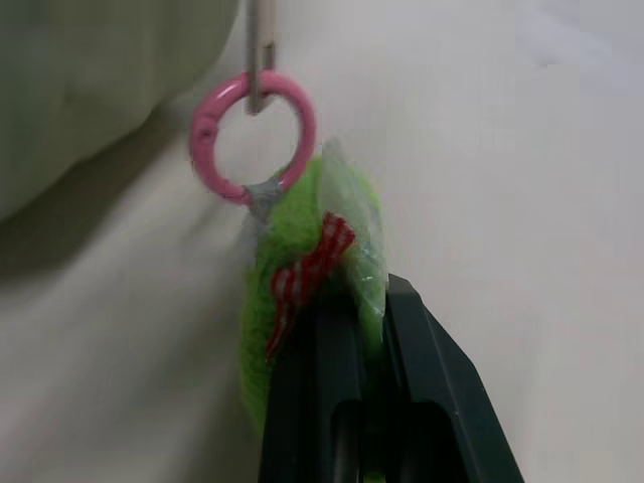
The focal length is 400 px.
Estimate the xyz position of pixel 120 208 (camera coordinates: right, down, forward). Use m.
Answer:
(-0.063, -0.010, 0.127)

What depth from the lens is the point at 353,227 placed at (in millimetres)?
76

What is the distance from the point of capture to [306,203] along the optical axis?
7.9cm

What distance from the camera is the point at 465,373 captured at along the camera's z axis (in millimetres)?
64

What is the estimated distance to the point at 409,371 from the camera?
2.42 inches

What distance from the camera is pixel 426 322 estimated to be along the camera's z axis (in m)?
0.068

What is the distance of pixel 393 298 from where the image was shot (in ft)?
0.240

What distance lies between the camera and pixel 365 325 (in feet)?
0.230

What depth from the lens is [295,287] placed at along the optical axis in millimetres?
76

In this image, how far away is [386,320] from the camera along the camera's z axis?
0.228ft

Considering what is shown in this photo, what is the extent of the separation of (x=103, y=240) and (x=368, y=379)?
9.6 centimetres

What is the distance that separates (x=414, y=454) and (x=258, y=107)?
0.073 m

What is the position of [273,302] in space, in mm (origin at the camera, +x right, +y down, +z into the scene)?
(-9, 12, 78)

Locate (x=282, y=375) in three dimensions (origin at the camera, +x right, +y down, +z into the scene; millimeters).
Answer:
(-6, 21, 63)

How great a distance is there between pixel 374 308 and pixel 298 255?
0.018 metres
